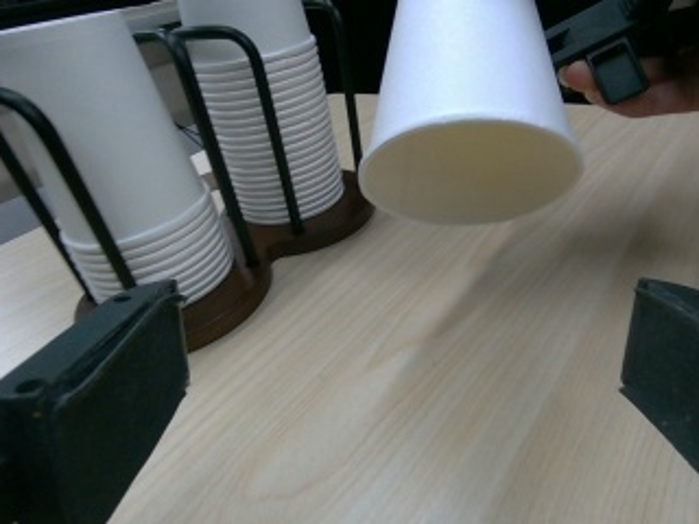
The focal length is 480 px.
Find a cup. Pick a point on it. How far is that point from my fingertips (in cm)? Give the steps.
Where the fingertips would meet: pixel (407, 293), depth ≈ 11.4 cm
Cup: pixel (475, 158), depth ≈ 15.4 cm
Ahead = object depth − fingertip depth = 15.4 − 11.4 = 4.0 cm
Right of the fingertips ≈ 2.5 cm
Down from the fingertips ≈ -4.1 cm
Distance = √(ahead² + right² + down²) = √(4.0² + 2.5² + (-4.1)²) = 6.2 cm
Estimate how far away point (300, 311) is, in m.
0.244
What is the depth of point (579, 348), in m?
0.198
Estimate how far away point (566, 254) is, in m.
0.252
